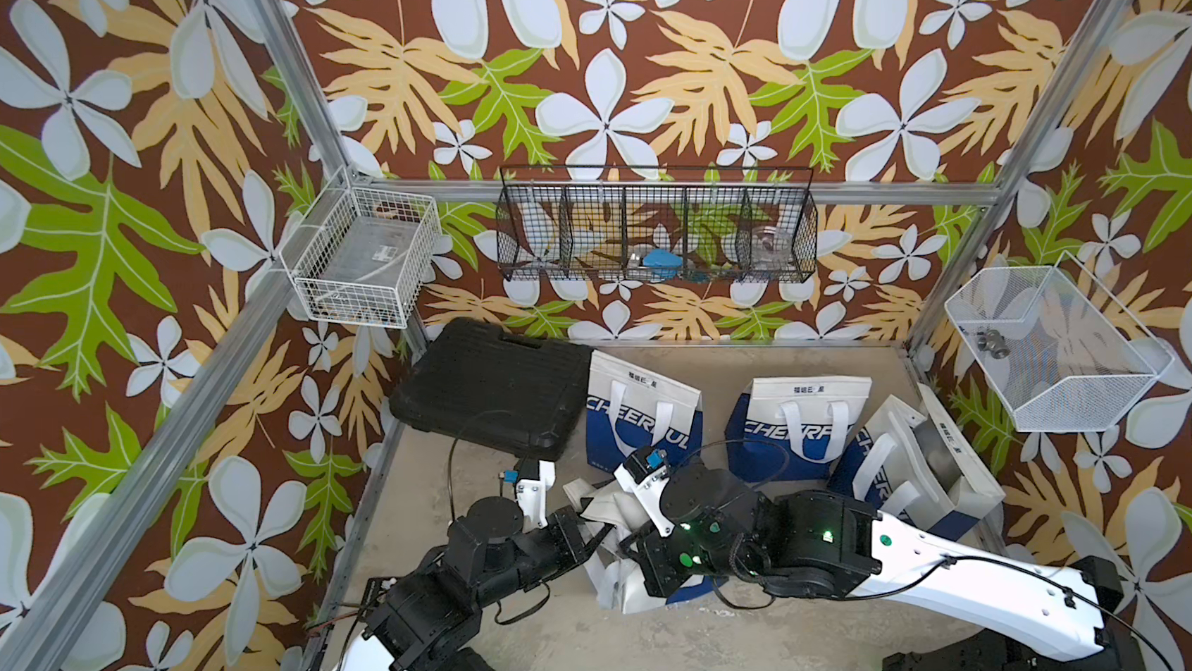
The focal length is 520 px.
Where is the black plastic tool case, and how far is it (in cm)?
(505, 391), 104.8 cm
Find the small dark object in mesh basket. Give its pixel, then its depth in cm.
(992, 341), 86.2 cm
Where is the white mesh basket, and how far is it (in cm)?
(1020, 323), 90.6 cm
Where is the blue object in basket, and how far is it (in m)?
(663, 262), 0.964 m
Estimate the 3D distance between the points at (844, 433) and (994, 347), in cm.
29.0
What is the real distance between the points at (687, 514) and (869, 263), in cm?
89.4
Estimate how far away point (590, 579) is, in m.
0.75
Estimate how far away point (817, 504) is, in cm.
44.3
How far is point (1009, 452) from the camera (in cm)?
95.4
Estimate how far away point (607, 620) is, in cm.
84.3
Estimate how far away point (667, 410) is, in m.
0.83
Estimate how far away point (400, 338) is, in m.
1.20
